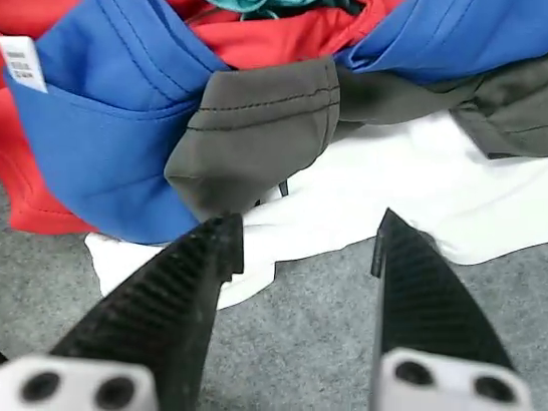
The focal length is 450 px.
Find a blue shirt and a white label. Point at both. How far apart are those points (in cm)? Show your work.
Blue shirt: pixel (105, 119), depth: about 15.8 cm
White label: pixel (19, 60), depth: about 15.2 cm
Offset in the image plane: about 3.2 cm
Depth offset = 15.8 - 15.2 = 0.6 cm
Total distance = sqrt(offset in the image plane^2 + depth offset^2) = sqrt(3.2^2 + 0.6^2) = 3.3 cm
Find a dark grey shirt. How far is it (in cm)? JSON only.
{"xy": [256, 129], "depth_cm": 15.1}
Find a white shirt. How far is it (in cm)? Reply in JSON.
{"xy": [406, 181], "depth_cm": 26.1}
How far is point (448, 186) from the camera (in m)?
0.263
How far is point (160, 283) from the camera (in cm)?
10.2
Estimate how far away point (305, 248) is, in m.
0.229
